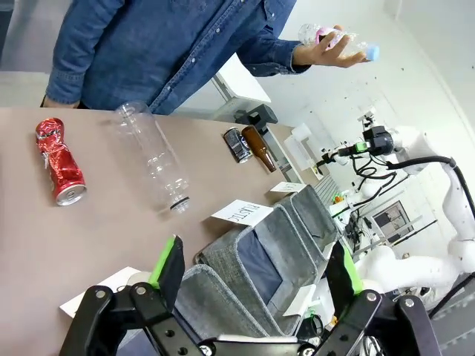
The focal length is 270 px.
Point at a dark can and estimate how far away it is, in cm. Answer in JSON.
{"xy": [237, 144], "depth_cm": 84.4}
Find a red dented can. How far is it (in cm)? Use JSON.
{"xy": [61, 170], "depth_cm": 32.4}
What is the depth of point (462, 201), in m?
0.624
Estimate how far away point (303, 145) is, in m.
2.361
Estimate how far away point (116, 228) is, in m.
0.403
